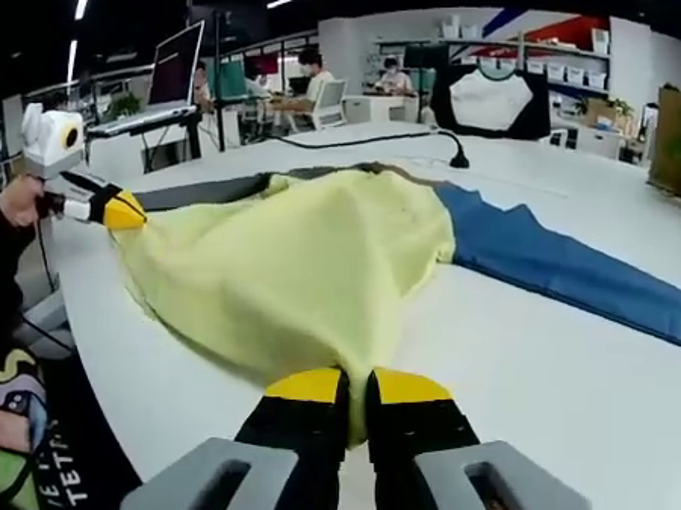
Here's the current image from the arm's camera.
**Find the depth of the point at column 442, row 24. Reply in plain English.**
409 centimeters.

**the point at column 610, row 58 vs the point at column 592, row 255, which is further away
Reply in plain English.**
The point at column 610, row 58 lies farther out.

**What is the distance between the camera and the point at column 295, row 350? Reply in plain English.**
15 centimeters from the camera.

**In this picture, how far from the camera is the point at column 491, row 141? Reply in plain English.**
Close to 82 centimeters.

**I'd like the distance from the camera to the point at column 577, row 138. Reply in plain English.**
I'd say 202 centimeters.

